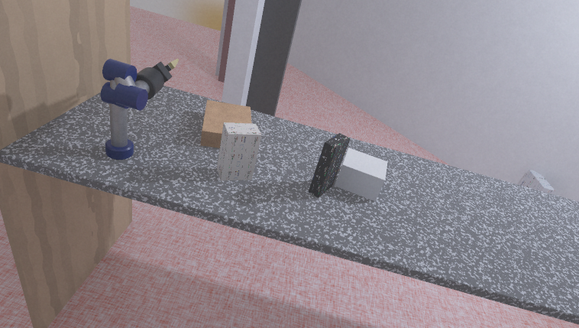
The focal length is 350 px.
What distance is the spot at pixel (8, 84) from the camera at? [cm] A rough figure will do. Write numbers in words.
Eighty-nine centimetres

The spot at pixel (131, 147) is how far from the box at (328, 164)? [cm] A rough figure will do. Write numbers in words.
Fifty-seven centimetres

How far from the spot at pixel (111, 156) is the spot at pixel (353, 183)? [cm] A rough figure will do. Write numbers in words.
Seventy-two centimetres

What is the distance between the camera and the spot at pixel (353, 183)? [cm] A rough figure will do. Write numbers in words.
One hundred twelve centimetres

